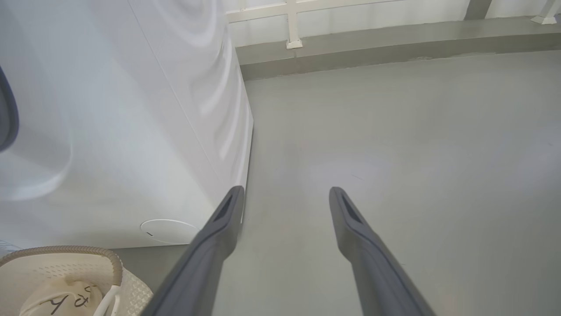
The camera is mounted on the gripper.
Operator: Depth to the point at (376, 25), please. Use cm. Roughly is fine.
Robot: 95
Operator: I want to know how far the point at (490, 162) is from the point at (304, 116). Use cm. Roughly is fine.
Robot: 49
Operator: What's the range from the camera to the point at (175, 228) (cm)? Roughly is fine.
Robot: 37
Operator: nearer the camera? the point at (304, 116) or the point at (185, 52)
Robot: point at (185, 52)
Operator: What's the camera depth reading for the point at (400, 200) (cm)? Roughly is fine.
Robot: 45
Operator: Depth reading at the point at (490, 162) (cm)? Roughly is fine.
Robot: 48
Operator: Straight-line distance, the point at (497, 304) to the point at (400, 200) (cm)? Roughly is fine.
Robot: 21
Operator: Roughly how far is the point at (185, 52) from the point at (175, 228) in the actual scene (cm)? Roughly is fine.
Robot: 28
